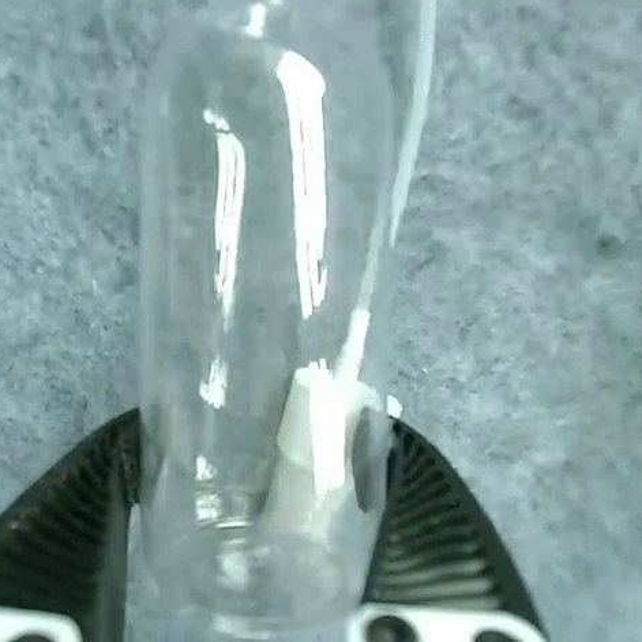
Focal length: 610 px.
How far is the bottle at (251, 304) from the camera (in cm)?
13.0
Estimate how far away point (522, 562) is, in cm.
14.9
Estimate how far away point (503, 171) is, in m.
0.132
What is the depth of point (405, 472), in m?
0.107
